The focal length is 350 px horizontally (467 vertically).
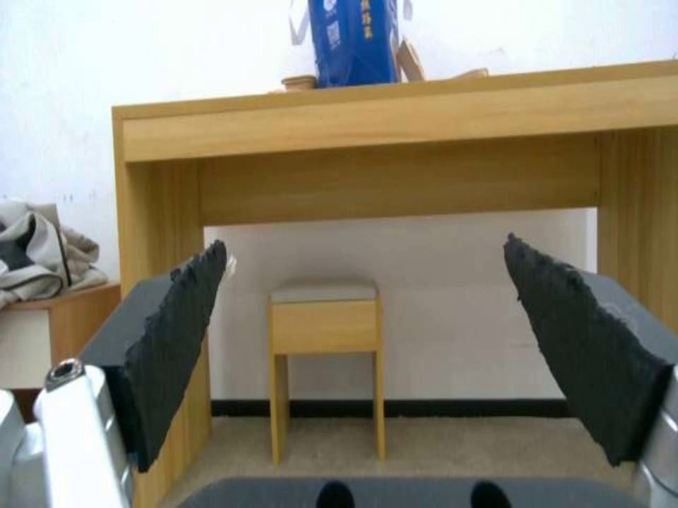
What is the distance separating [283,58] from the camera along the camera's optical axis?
128.9 centimetres

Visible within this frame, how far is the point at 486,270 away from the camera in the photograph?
1257mm

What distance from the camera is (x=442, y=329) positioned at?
1.274 meters

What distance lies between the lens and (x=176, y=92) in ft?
4.355

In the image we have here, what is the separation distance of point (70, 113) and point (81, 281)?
0.712 m

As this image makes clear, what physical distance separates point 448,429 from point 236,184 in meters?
0.981

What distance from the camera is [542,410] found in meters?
1.237

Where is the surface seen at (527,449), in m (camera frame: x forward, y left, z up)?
(1.074, -0.594, -0.458)

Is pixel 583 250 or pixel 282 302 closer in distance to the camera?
pixel 282 302

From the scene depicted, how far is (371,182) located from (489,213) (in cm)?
45.1

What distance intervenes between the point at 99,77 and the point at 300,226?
91.7 cm

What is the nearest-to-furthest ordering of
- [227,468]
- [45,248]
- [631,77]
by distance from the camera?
[631,77], [45,248], [227,468]

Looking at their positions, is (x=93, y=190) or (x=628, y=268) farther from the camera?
(x=93, y=190)

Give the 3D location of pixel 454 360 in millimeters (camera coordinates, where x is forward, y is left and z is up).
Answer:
(1271, -427, -290)

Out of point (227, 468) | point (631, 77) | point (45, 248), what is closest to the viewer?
point (631, 77)

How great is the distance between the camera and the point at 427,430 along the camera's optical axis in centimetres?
118.6

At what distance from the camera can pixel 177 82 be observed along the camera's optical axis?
1323 millimetres

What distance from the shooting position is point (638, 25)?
45.78 inches

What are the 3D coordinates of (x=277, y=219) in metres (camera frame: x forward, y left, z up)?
(1.204, 0.216, 0.095)

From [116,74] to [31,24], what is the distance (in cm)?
37.9

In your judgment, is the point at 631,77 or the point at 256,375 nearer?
the point at 631,77

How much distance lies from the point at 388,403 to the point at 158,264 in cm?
85.5

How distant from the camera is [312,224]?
1.305 metres
